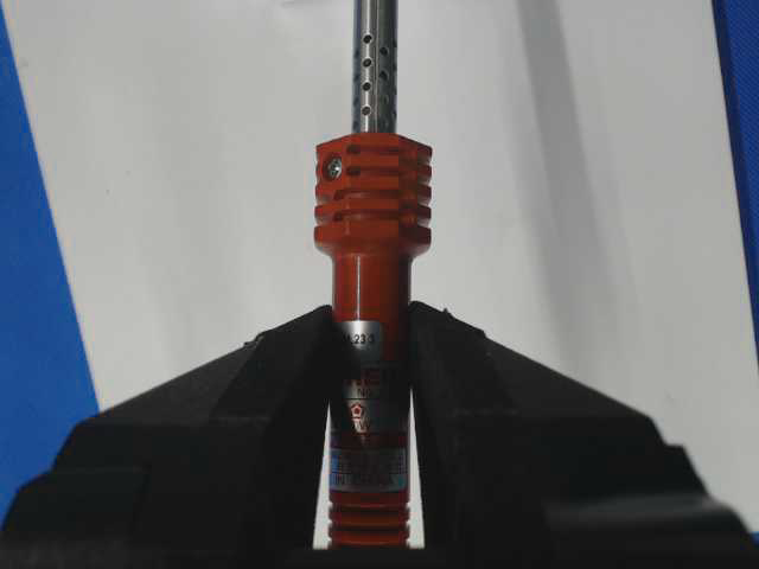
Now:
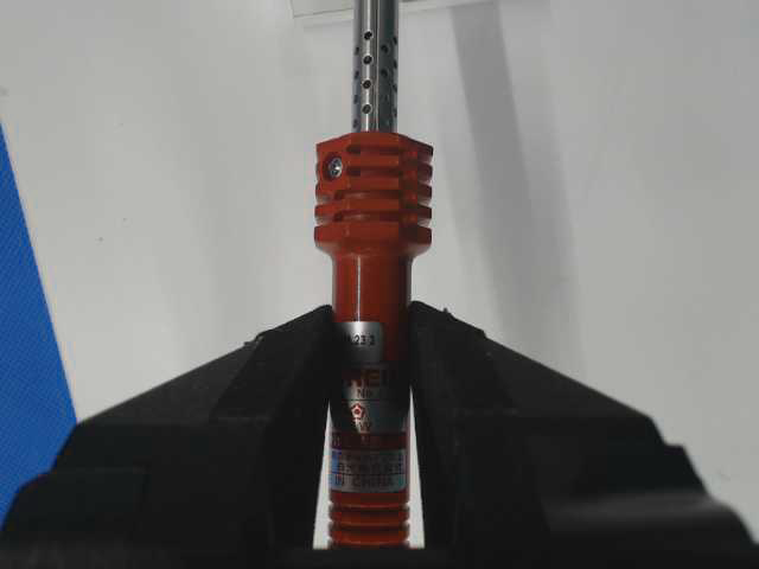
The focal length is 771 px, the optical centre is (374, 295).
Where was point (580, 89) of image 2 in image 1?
[521, 53]
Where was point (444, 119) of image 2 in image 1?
[405, 81]
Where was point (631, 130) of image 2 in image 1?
[567, 88]
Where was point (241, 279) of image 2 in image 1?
[232, 226]
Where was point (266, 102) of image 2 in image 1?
[251, 70]
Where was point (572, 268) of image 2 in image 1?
[522, 210]
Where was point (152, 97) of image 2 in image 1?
[154, 68]
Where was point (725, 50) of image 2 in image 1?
[643, 17]
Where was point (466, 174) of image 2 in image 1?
[426, 129]
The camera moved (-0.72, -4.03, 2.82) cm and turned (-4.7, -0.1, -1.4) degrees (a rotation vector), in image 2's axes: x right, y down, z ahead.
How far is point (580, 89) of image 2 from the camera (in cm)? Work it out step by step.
Same point in image 1: (521, 53)
Lens distortion: small
Without the rotation = (521, 53) rotated by (4.7, 0.1, 1.4) degrees = (534, -15)
Disparity in y = -15 - 89 = -104 px
Pixels from centre = -15 - 295 = -310 px
Depth = (focal length × move down - pixels from centre × move ahead) / disparity = (771 × (-4.03) - (-310) × 2.82) / (-104) = (-3107.13 - (-874.2)) / (-104) = -2232.93 / (-104) = 21.5 cm
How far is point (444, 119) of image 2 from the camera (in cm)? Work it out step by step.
Same point in image 1: (405, 81)
Lens distortion: small
Without the rotation = (405, 81) rotated by (4.7, 0.1, 1.4) degrees = (413, 12)
Disparity in y = 12 - 119 = -107 px
Pixels from centre = 12 - 295 = -283 px
Depth = (focal length × move down - pixels from centre × move ahead) / disparity = (771 × (-4.03) - (-283) × 2.82) / (-107) = (-3107.13 - (-798.06)) / (-107) = -2309.07 / (-107) = 21.6 cm
